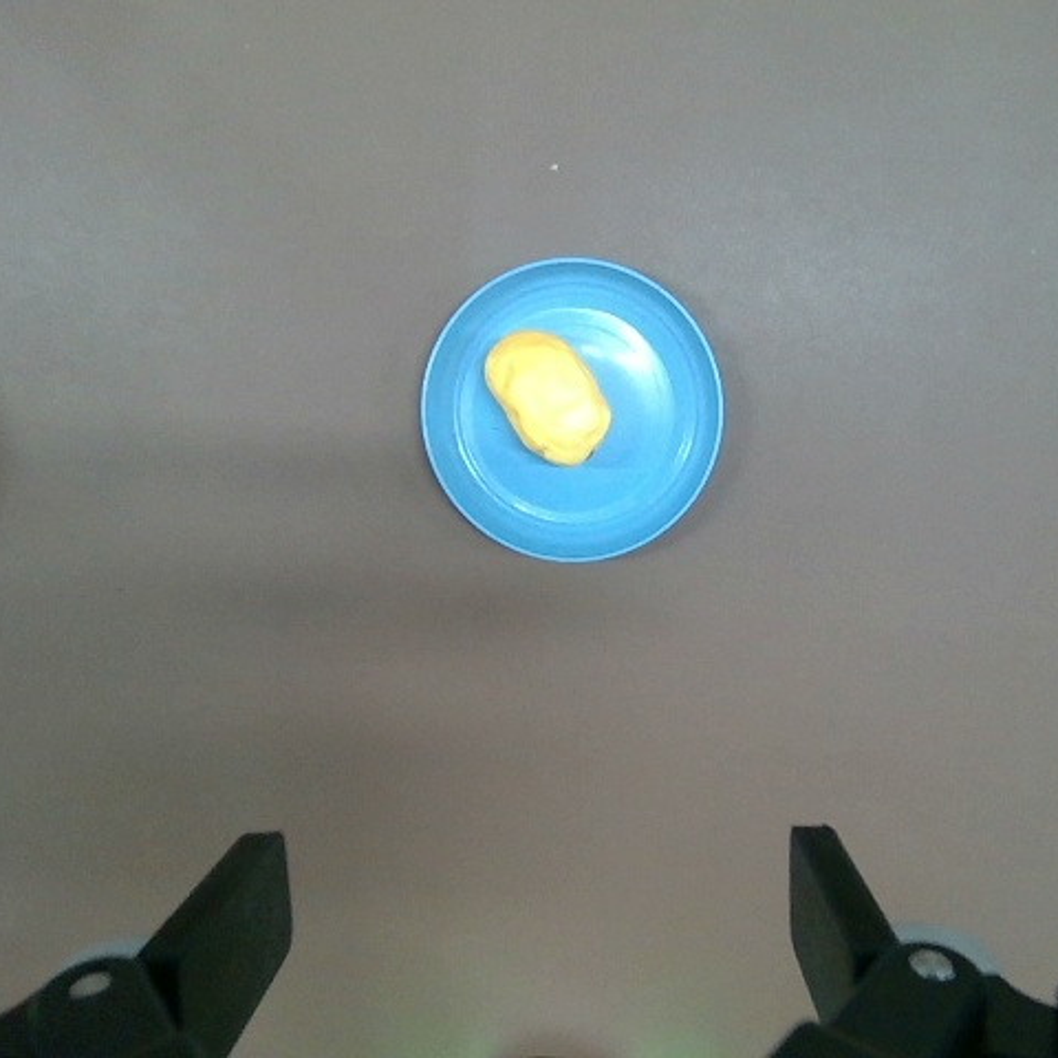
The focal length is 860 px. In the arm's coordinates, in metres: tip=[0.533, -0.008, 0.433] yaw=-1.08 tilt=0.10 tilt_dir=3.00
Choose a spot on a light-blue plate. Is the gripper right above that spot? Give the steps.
Light-blue plate: at (602, 508)
Spot straight below the gripper: (609, 501)
Error right in the image ≈ -0.005 m
Error up in the image ≈ -0.004 m
Image right, in the arm's axes = (cos(yaw), sin(yaw)) = (cos(-1.08), sin(-1.08)) = (0.471, -0.882)
Image up, in the arm's axes = (-sin(yaw), cos(yaw)) = (0.882, 0.471)
Move = error right * image right + error up * image up = -0.005 * (0.471, -0.882) + (-0.004) * (0.882, 0.471) = (-0.006, 0.003) m
Target = tip + move = (0.533, -0.008) + (-0.006, 0.003) = (0.527, -0.005) m
Distance to move = sqrt((-0.006)^2 + 0.003^2) = 0.007 m
Lined up (within 0.02 m)? 0.007 < 0.02, so yes
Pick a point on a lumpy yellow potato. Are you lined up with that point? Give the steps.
Lumpy yellow potato: at (549, 395)
Spot straight below the gripper: (609, 501)
Error right in the image ≈ -0.034 m
Error up in the image ≈ 0.072 m
Image right, in the arm's axes = (cos(yaw), sin(yaw)) = (cos(-1.08), sin(-1.08)) = (0.471, -0.882)
Image up, in the arm's axes = (-sin(yaw), cos(yaw)) = (0.882, 0.471)
Move = error right * image right + error up * image up = -0.034 * (0.471, -0.882) + 0.072 * (0.882, 0.471) = (0.047, 0.064) m
Target = tip + move = (0.533, -0.008) + (0.047, 0.064) = (0.580, 0.056) m
Distance to move = sqrt(0.047^2 + 0.064^2) = 0.079 m
Lined up (within 0.02 m)? 0.079 >= 0.02, so no
